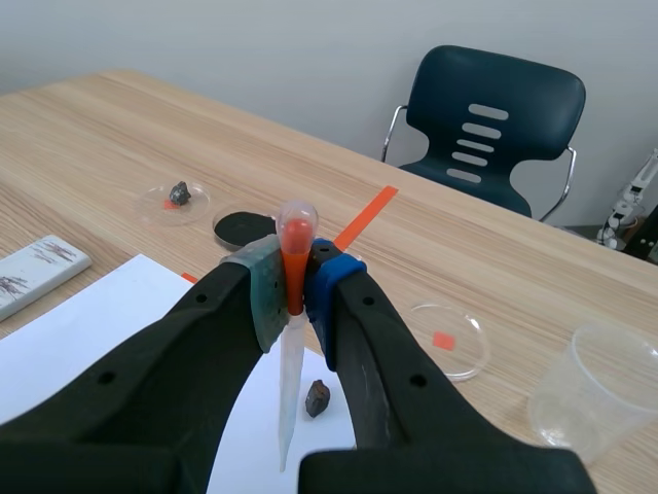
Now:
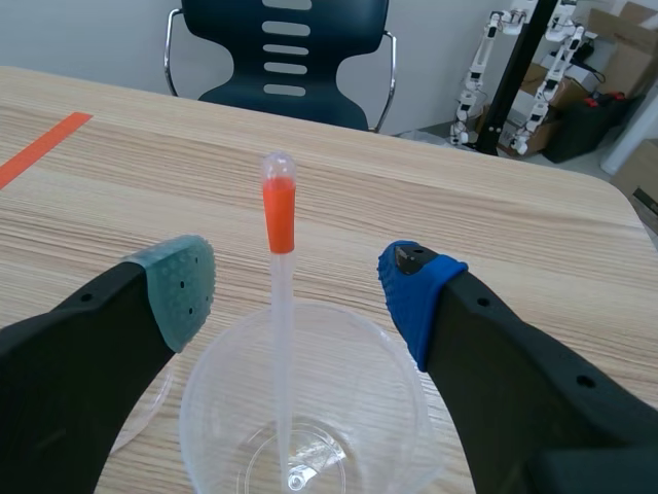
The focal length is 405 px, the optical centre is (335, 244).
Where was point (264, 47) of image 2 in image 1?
[458, 141]
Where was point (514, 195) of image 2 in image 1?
out of view
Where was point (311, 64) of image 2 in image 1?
[492, 159]
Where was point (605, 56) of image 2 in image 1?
out of view
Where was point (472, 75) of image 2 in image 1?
[632, 188]
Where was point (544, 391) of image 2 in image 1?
on the gripper
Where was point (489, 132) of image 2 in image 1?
[640, 244]
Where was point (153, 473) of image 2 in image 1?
[483, 395]
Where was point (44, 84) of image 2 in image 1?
[363, 162]
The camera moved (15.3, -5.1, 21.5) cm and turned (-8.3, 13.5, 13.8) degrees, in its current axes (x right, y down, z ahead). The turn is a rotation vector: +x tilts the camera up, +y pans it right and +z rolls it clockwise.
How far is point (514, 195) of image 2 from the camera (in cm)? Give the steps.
Same point in image 1: out of view, so can't triangulate
Depth: about 36.8 cm
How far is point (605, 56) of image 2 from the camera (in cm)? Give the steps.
Same point in image 1: out of view, so can't triangulate
Depth: about 169.8 cm
